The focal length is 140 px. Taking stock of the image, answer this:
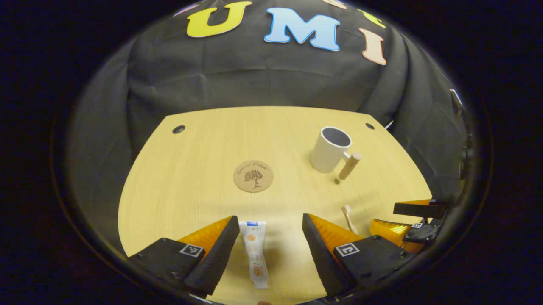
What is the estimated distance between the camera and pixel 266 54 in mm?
526

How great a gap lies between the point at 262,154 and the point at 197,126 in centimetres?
32.6

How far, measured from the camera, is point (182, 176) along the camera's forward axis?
0.312 meters

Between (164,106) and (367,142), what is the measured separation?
115.0 centimetres

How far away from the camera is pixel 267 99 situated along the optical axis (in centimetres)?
73.5

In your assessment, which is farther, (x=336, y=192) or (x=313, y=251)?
(x=336, y=192)

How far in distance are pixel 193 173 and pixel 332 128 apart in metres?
0.404

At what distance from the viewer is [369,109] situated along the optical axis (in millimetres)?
803

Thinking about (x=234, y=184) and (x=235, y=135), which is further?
(x=235, y=135)

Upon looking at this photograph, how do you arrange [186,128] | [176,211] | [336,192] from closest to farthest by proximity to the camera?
1. [176,211]
2. [336,192]
3. [186,128]

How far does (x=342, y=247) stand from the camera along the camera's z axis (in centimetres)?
6.3

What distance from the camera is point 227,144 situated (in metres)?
0.418

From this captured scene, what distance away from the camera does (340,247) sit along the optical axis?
6.3cm

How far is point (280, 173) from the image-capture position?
342 mm

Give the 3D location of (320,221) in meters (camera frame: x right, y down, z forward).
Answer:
(0.050, 0.078, 0.119)

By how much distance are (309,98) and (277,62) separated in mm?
320

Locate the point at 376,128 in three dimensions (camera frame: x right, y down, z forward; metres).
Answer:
(0.600, -0.175, 0.591)

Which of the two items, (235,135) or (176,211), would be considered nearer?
(176,211)

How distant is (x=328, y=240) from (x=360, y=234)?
0.794 ft

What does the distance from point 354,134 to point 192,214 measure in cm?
64.9

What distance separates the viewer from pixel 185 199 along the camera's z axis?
0.851 ft

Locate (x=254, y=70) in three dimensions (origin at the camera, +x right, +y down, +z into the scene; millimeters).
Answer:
(-93, -515, 594)

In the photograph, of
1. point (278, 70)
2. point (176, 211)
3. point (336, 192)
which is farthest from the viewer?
point (278, 70)
